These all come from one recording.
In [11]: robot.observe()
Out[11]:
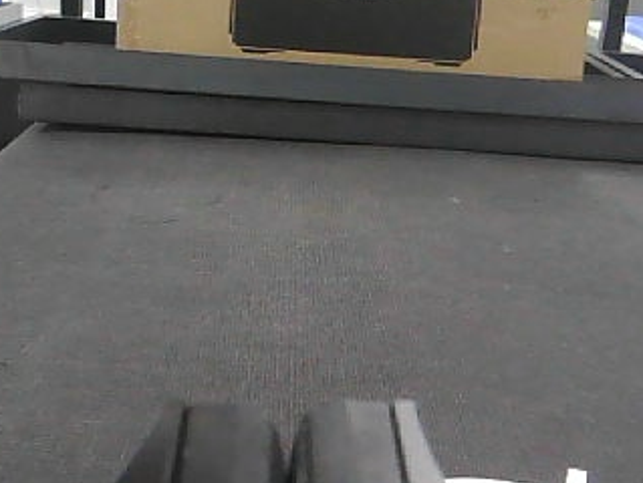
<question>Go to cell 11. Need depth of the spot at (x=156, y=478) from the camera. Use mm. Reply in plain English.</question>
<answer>The camera sees the spot at (x=156, y=478) at a depth of 96 mm.</answer>
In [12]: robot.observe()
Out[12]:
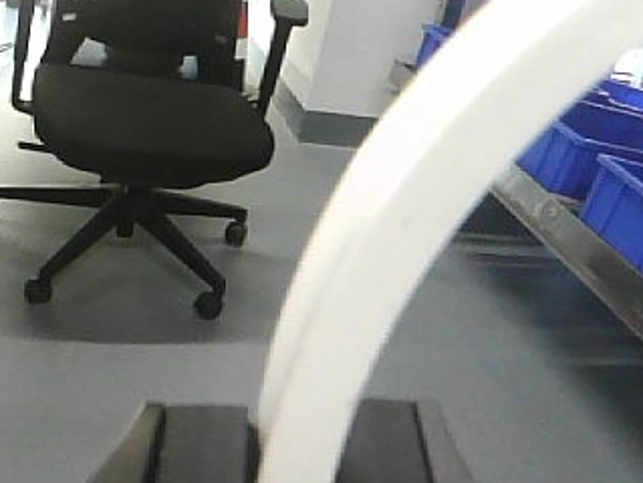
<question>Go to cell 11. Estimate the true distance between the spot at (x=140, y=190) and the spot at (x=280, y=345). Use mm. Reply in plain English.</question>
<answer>The real-world distance between the spot at (x=140, y=190) and the spot at (x=280, y=345) is approximately 288 mm.</answer>
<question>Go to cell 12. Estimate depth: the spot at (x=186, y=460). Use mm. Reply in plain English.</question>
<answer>The spot at (x=186, y=460) is at a depth of 95 mm.</answer>
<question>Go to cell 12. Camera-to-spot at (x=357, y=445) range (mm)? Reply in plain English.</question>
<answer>From the look of it, the spot at (x=357, y=445) is 99 mm from the camera.</answer>
